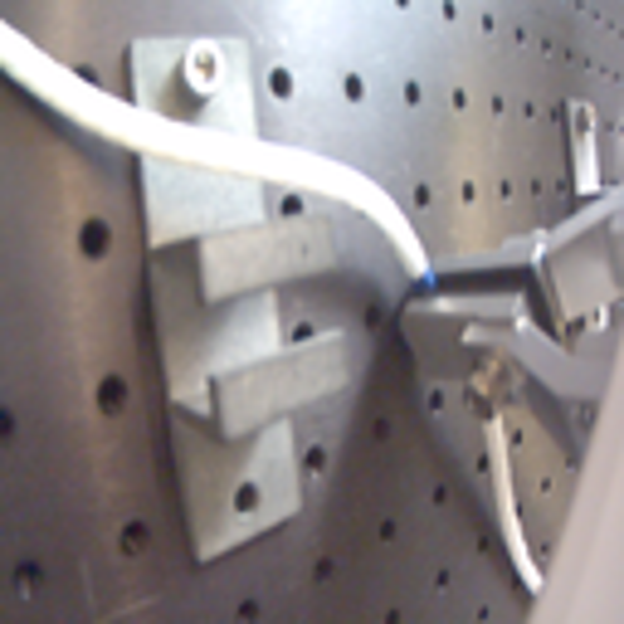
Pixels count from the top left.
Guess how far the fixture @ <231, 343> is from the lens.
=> Roughly 4.5 inches.
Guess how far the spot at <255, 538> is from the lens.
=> Roughly 4.8 inches.
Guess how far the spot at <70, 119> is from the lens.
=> Roughly 3.6 inches.
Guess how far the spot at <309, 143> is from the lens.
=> Roughly 5.1 inches.
